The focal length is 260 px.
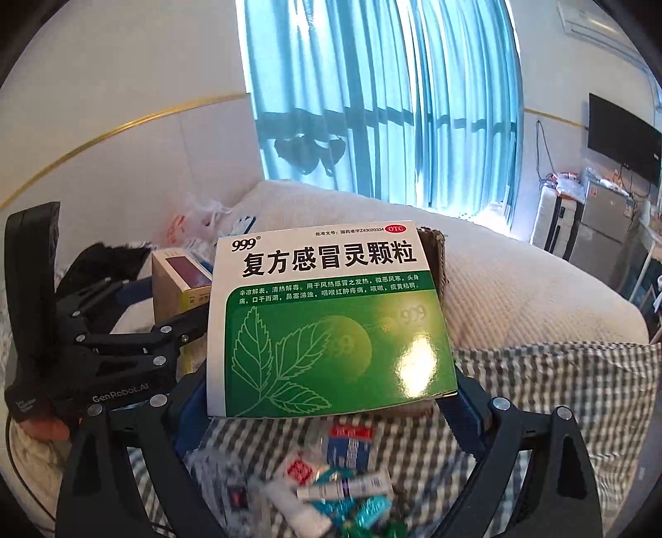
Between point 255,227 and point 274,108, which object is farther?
point 274,108

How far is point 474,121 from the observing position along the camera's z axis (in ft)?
5.049

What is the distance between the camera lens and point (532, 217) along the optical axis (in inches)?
56.24

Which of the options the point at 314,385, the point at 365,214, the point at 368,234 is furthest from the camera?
the point at 365,214

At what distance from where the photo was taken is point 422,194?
2.145 metres

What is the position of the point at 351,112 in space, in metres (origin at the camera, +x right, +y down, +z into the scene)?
(0.129, -1.004, 1.320)

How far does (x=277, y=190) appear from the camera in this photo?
93.4 centimetres

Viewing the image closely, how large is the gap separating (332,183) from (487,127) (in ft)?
4.668

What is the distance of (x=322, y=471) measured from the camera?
0.260 metres

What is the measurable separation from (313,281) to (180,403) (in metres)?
0.065

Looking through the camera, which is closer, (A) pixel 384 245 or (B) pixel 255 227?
(A) pixel 384 245

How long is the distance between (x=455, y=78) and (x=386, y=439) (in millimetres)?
2331

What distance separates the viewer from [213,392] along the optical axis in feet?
0.251

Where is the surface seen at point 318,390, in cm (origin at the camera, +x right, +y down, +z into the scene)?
(-0.4, 3.7, 7.7)

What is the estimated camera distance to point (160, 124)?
2.053 ft

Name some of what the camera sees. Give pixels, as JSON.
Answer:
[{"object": "checked cloth", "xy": [559, 385]}]

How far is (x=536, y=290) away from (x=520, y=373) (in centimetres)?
16.6

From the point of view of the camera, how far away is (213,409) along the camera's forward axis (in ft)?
0.243
